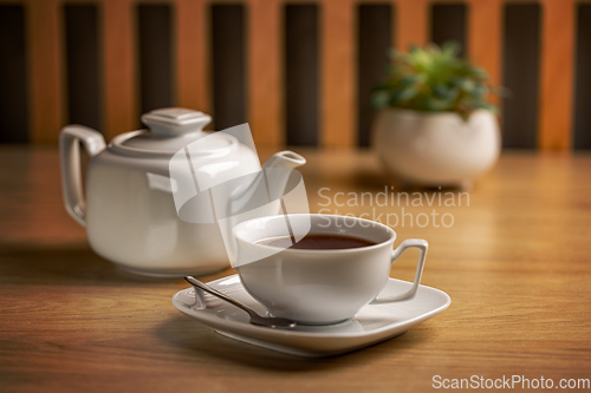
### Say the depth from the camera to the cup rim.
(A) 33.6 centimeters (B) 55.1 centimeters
B

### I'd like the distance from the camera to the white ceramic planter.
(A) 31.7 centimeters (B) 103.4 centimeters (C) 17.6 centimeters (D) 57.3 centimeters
B

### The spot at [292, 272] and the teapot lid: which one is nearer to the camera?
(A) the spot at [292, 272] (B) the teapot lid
A

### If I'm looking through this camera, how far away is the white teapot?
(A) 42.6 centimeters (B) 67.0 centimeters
B

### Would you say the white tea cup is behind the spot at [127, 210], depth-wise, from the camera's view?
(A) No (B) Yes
A

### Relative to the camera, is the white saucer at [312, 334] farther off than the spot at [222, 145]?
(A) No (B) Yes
A

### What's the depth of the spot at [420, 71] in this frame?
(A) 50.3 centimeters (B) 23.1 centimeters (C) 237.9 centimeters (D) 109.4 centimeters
D

